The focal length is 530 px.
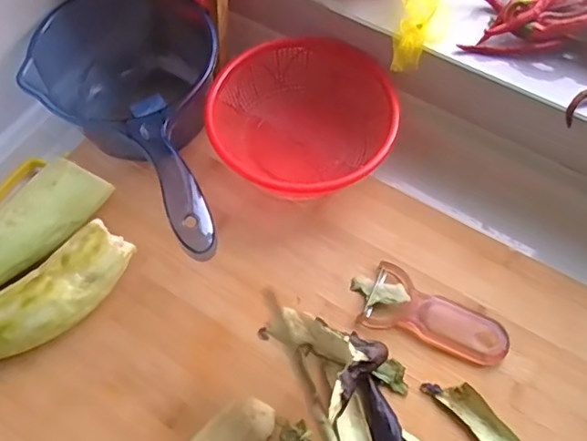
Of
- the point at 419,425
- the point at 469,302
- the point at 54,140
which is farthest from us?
the point at 54,140

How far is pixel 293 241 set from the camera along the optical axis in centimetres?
49.6

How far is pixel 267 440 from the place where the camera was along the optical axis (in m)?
0.41

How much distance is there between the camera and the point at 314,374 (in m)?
0.44

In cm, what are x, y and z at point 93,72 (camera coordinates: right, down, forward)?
(-21.2, -15.7, 55.9)

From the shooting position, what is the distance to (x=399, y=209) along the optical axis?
0.51 meters

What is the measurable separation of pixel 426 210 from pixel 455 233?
34mm

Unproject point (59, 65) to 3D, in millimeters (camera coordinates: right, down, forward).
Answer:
(-230, -153, 519)

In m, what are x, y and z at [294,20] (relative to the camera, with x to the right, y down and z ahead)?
(0.002, -0.220, 0.580)

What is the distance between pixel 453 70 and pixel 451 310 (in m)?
0.36

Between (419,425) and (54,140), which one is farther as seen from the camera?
(54,140)

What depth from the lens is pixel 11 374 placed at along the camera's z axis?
0.44 metres

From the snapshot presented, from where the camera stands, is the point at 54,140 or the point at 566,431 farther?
the point at 54,140

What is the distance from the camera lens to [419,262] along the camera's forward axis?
19.04 inches

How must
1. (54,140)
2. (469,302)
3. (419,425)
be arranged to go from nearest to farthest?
1. (419,425)
2. (469,302)
3. (54,140)

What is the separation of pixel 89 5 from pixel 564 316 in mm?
533

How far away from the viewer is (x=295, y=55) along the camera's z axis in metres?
0.56

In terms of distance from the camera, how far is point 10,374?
1.432 feet

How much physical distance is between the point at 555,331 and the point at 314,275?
212 millimetres

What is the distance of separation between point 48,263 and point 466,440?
1.182 feet

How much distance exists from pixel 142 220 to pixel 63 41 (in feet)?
0.63

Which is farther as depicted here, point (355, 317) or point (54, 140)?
point (54, 140)

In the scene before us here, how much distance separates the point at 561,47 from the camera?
47.5cm
